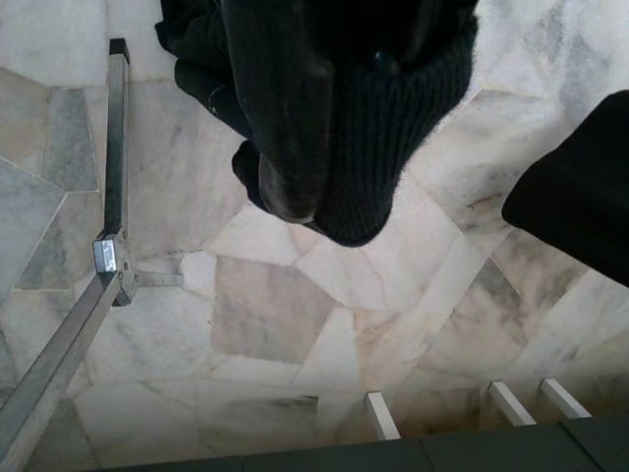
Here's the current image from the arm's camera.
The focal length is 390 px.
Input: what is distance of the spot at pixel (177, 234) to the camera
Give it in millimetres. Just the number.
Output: 731
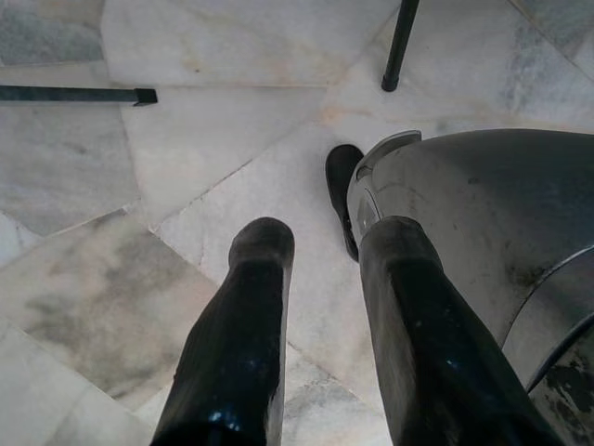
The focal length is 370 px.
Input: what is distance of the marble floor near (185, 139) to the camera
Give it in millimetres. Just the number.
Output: 571
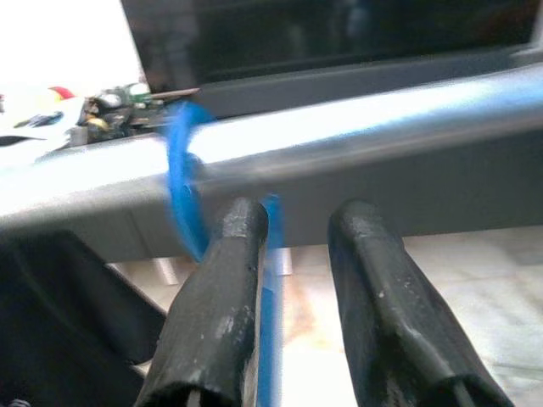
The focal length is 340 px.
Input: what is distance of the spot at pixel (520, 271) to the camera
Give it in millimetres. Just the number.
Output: 967
